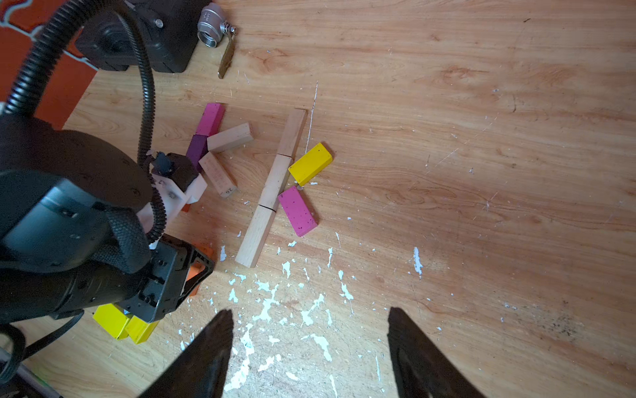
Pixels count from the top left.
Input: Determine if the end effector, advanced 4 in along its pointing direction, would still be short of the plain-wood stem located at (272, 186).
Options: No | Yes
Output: Yes
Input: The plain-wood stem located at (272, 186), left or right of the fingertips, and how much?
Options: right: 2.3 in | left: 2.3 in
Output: left: 2.3 in
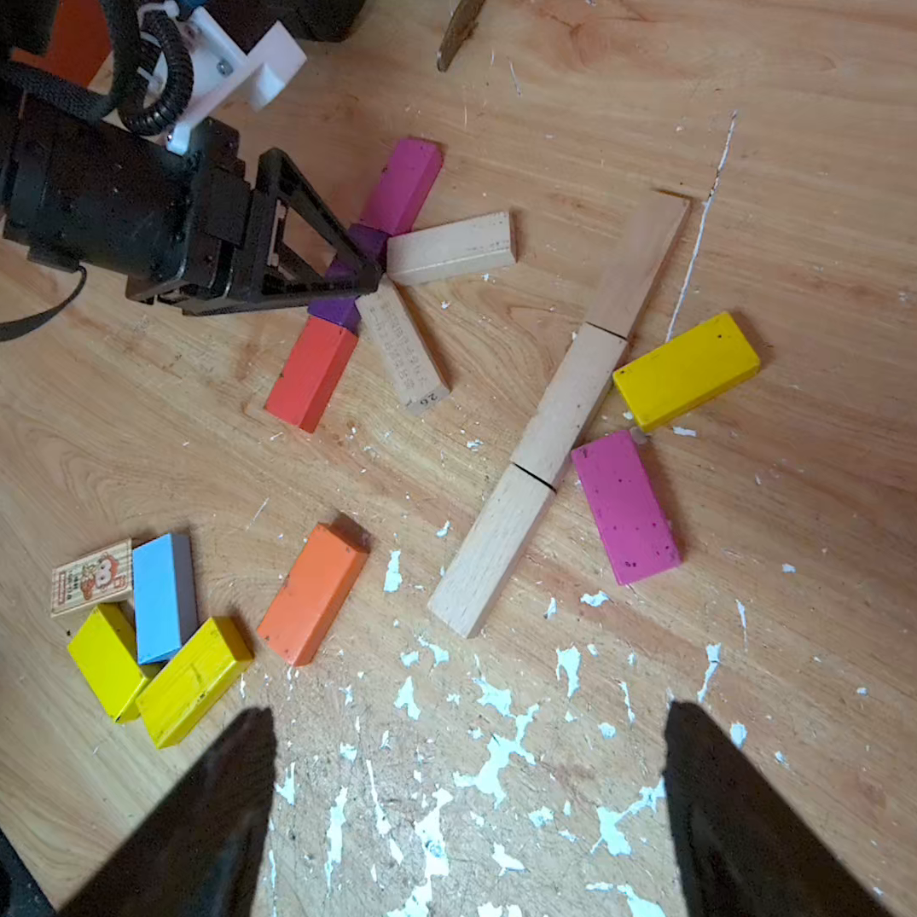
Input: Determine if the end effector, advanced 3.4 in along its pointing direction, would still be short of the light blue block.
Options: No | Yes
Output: Yes
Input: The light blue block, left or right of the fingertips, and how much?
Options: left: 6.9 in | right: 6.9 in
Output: left: 6.9 in
